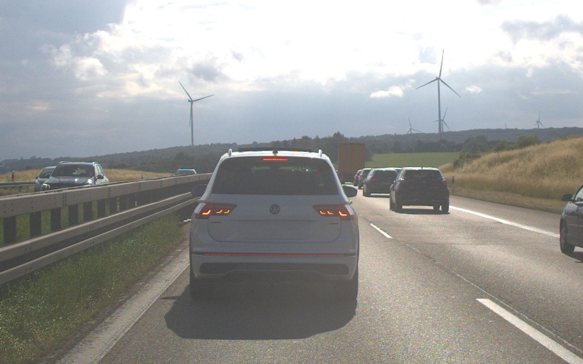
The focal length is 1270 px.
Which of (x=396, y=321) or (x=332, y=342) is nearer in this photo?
(x=332, y=342)

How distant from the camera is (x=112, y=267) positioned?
1406cm

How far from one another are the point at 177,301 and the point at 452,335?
12.4 ft

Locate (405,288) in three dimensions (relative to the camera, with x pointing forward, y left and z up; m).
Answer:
(15.59, -1.40, -1.29)

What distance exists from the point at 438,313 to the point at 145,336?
3.31m

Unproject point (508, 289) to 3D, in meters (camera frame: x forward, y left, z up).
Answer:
(15.65, -2.67, -1.31)

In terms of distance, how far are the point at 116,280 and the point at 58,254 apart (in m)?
0.82

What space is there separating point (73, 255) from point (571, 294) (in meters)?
5.92

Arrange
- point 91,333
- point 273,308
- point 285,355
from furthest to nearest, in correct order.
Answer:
point 273,308 → point 91,333 → point 285,355

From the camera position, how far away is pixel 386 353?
34.5ft

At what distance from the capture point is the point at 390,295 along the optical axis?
14.7 meters

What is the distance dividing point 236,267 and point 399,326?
5.77ft

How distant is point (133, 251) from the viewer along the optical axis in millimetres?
17478

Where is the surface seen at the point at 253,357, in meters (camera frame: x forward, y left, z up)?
(9.93, 0.30, -1.36)

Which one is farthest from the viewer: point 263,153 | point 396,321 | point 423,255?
point 423,255

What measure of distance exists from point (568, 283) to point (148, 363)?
27.8 feet

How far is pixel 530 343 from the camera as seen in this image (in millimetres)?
10884

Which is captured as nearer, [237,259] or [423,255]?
[237,259]

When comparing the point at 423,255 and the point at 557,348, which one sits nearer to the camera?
the point at 557,348

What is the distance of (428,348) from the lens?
34.4ft

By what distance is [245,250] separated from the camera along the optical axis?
12.7m

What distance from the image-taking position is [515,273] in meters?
18.0

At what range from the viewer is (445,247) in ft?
77.0
